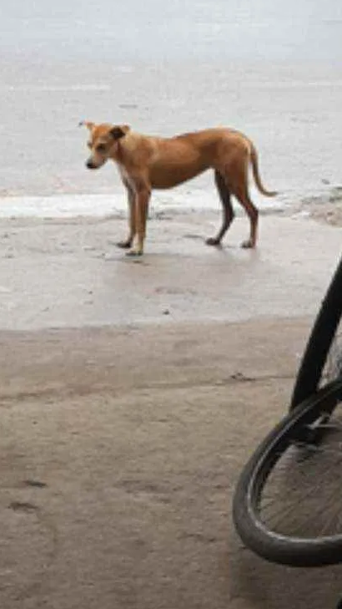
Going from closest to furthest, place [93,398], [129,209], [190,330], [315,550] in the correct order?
[315,550]
[93,398]
[190,330]
[129,209]

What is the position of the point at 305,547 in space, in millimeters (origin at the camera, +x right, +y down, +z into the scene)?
(292, 527, 5424)

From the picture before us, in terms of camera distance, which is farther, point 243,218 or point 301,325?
point 243,218

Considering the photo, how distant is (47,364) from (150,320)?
186 centimetres

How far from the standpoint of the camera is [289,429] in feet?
20.2

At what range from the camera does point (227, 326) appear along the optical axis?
30.8ft

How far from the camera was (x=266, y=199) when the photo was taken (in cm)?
1404

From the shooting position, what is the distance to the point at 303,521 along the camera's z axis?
6.00 metres

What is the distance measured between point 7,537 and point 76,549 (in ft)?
0.62

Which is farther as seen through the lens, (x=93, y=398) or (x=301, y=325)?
(x=301, y=325)

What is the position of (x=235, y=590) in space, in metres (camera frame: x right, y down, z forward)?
(0.14, 0.64, 5.59)

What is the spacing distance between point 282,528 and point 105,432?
4.01 ft

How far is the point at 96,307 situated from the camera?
1052cm

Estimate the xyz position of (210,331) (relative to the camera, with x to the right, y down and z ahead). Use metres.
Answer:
(0.15, 0.10, 9.18)

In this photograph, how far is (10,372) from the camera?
8213 mm

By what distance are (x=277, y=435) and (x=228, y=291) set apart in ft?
16.2

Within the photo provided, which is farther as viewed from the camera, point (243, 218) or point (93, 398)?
point (243, 218)

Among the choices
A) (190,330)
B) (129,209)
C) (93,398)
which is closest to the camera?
(93,398)

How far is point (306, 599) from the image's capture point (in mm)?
5533

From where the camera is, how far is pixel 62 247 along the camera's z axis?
1222 centimetres

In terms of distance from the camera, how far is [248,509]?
5898 mm

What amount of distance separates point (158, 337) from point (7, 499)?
280 cm

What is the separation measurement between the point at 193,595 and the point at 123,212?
8033 mm
